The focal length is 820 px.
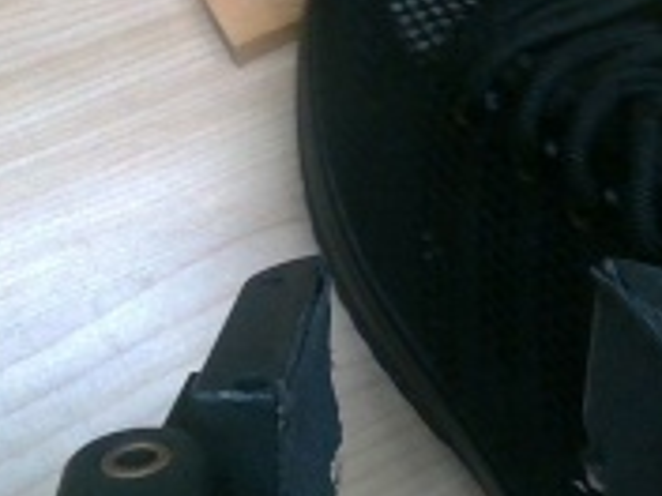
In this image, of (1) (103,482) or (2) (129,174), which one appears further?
(2) (129,174)

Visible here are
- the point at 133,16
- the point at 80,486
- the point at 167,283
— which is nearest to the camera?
the point at 80,486

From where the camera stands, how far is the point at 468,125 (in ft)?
0.56

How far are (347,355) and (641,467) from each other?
0.13 meters

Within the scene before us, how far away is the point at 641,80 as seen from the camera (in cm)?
16.0

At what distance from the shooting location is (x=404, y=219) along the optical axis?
18.3 cm

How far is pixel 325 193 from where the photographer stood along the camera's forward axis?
0.657 ft

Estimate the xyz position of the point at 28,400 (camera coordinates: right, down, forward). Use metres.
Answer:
(-0.076, 0.039, 0.210)

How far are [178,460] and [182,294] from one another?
0.492ft

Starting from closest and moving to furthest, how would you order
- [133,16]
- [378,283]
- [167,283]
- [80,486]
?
[80,486] → [378,283] → [167,283] → [133,16]

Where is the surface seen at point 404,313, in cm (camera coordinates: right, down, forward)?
(1.7, 1.5, 18.2)

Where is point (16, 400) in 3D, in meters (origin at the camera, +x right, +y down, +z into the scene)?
(-0.079, 0.039, 0.210)

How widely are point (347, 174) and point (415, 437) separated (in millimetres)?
69

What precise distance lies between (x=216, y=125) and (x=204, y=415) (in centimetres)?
17.0

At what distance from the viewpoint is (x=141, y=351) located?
0.702ft

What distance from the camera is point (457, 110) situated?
174mm

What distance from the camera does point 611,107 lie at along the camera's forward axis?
0.16 meters

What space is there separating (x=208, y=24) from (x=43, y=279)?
0.09m

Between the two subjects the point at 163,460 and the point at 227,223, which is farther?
the point at 227,223

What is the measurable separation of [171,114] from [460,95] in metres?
0.10

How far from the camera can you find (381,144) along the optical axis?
187mm

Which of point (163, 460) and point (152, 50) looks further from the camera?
point (152, 50)

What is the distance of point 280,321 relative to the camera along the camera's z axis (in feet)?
0.29
